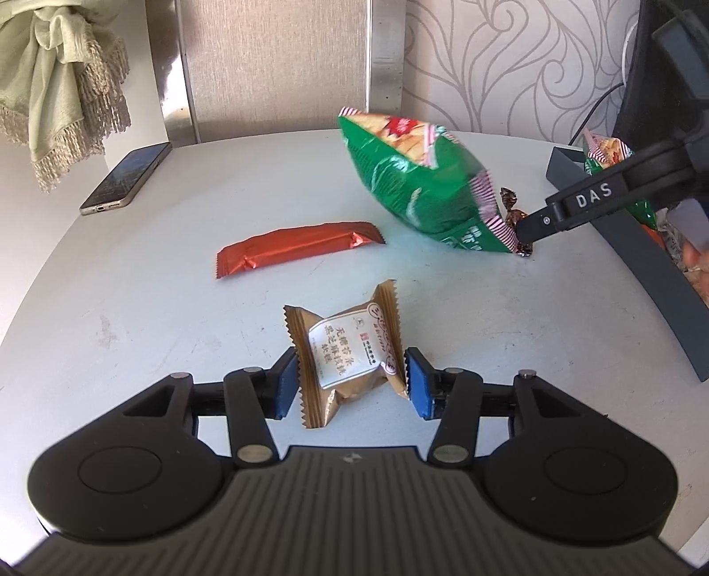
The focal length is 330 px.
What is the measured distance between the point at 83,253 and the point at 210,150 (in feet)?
0.719

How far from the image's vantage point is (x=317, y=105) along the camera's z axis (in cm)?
45.7

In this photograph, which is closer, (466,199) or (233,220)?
(466,199)

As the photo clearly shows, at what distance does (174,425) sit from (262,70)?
49.7 centimetres

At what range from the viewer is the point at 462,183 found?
17.6cm

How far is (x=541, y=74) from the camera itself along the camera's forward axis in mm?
458

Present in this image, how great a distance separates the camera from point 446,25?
0.408 m

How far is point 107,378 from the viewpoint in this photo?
15.3cm

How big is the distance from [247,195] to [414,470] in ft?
0.952

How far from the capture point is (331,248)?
230 millimetres

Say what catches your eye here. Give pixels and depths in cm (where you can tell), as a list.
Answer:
- phone [127,177]: 32.7 cm
- brown snack packet [349,354]: 13.6 cm
- fringed green cloth [57,79]
- red bar [297,243]: 22.3 cm
- green chip bag [421,186]: 18.5 cm

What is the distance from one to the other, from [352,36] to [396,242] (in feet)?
1.153

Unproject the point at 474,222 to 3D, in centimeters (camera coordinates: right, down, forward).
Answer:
(7.7, -3.7, 20.1)

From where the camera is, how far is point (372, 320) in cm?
14.5

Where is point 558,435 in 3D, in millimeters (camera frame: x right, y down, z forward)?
(46, 35, 58)

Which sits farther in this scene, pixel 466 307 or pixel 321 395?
pixel 466 307

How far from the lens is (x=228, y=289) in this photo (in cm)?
20.8

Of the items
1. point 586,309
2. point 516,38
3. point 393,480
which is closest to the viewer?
point 393,480
